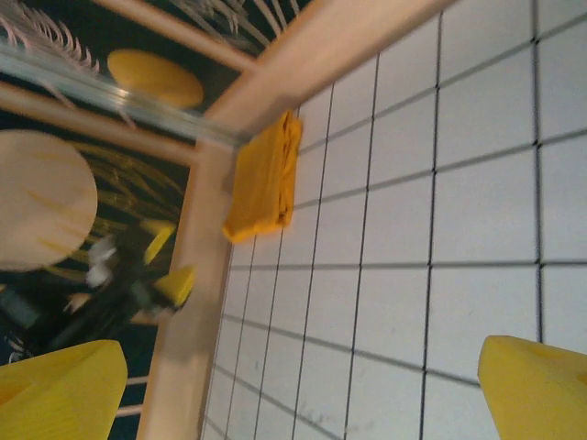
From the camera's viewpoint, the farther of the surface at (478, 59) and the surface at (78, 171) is the surface at (78, 171).
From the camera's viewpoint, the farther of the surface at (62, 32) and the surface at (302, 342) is the surface at (62, 32).
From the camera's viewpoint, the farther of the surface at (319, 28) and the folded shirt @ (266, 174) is the folded shirt @ (266, 174).
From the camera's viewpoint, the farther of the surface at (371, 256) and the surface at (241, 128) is the surface at (241, 128).
